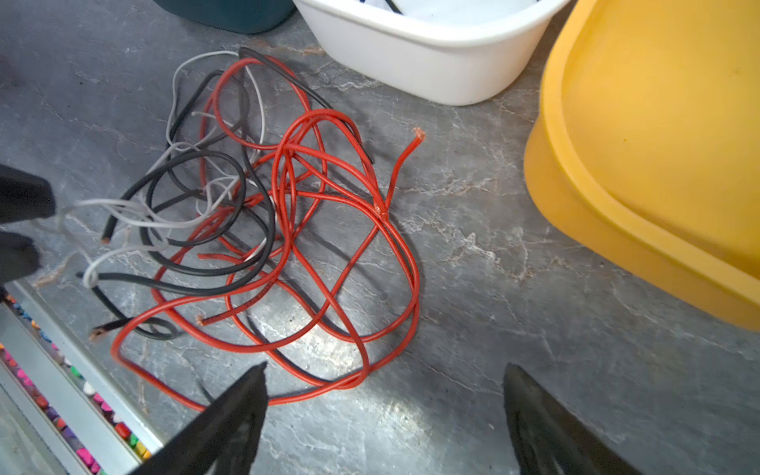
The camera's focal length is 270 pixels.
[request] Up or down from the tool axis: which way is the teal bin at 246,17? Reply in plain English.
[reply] In the end effector's frame, the vertical direction toward the teal bin at 246,17 is up.
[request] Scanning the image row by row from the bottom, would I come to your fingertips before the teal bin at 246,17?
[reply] Yes.
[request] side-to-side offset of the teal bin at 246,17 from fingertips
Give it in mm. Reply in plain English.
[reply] Just about 93 millimetres to the left.
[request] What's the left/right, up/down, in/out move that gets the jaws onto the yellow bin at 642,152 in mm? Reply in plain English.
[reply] 137 millimetres to the right, 58 millimetres up and 78 millimetres forward, gripper frame.
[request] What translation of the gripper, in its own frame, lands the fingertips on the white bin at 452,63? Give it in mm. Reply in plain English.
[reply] In the end effector's own frame, reaching the white bin at 452,63 takes a move of 33 millimetres to the right, 96 millimetres up and 76 millimetres forward.
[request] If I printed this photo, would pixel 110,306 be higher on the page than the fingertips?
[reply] Yes.
